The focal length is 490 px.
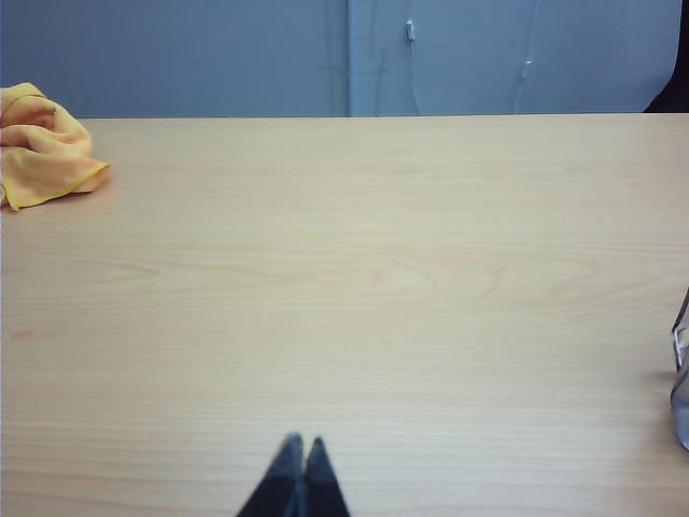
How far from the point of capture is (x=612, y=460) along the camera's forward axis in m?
0.238

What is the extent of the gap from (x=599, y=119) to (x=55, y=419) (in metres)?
0.683

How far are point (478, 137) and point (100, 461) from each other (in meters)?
0.524

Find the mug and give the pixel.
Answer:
(680, 377)

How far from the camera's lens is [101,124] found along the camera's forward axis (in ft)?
2.224

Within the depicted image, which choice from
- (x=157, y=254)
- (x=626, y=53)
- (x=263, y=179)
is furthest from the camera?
(x=626, y=53)

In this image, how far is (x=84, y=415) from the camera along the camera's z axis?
266 millimetres

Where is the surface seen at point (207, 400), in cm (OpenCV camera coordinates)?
(-8.1, 7.8, 27.3)

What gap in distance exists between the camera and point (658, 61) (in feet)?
5.462

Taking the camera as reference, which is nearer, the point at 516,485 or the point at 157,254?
the point at 516,485

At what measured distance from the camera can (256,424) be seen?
0.259m

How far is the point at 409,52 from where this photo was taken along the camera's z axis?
1691 millimetres

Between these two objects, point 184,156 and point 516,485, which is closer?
point 516,485

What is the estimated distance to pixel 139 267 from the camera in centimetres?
38.2

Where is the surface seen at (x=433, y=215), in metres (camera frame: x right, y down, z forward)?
(0.072, -0.040, 0.443)

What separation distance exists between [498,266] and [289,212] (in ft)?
0.637

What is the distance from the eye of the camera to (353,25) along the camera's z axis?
1.653 m

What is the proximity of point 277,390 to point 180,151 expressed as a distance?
0.405 m

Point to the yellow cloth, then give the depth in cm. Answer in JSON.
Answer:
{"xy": [42, 145], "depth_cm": 47.9}
